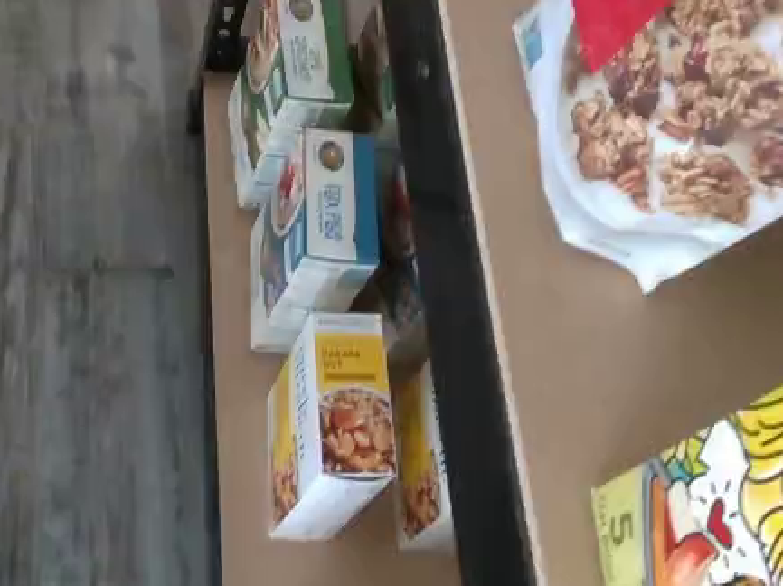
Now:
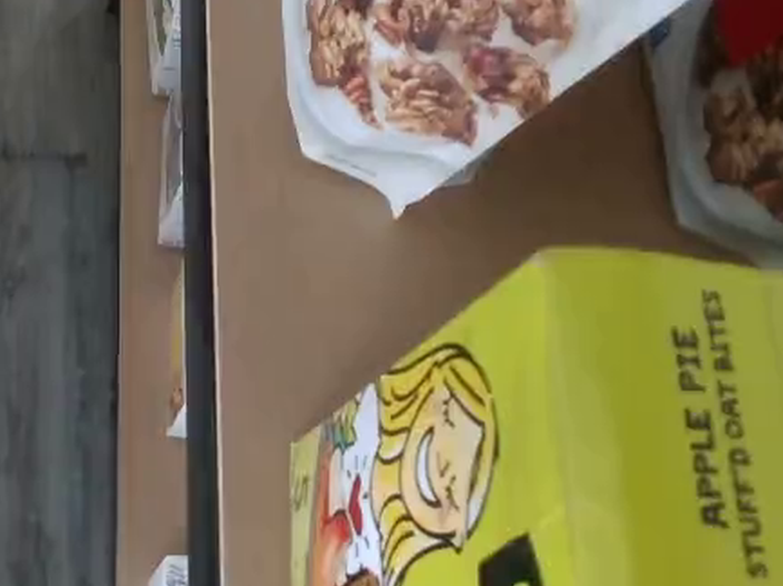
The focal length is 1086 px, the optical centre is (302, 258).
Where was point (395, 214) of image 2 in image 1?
[644, 290]
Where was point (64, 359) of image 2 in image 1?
[159, 464]
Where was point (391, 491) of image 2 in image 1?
[772, 504]
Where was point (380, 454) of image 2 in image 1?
[751, 477]
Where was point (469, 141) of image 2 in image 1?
[739, 221]
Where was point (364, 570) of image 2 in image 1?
[740, 577]
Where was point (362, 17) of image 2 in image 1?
[644, 119]
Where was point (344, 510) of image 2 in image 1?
[700, 532]
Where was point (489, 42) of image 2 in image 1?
[782, 135]
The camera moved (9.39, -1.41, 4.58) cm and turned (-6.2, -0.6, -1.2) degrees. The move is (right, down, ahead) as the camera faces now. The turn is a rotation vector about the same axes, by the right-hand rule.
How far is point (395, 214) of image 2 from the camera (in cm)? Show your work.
In image 1: (644, 290)
Lens distortion: small
Without the rotation = (644, 290) rotated by (6.2, 0.6, 1.2) degrees = (658, 180)
Parallax in x = 658 - 395 = 263 px
Pixels from centre = 658 - 302 = 356 px
Depth = (focal length * move right - pixels from centre * move ahead) / parallax = (1086 * 9.39 - 356 * 4.58) / 263 = (10197.54 - 1630.48) / 263 = 8567.06 / 263 = 32.6 cm
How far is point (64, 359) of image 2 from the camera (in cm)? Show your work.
In image 1: (159, 464)
Lens distortion: small
Without the rotation = (159, 464) rotated by (6.2, 0.6, 1.2) degrees = (170, 341)
Parallax in x = 170 - 64 = 106 px
Pixels from centre = 170 - 302 = -132 px
Depth = (focal length * move right - pixels from centre * move ahead) / parallax = (1086 * 9.39 - (-132) * 4.58) / 106 = (10197.54 - (-604.56)) / 106 = 10802.1 / 106 = 101.9 cm
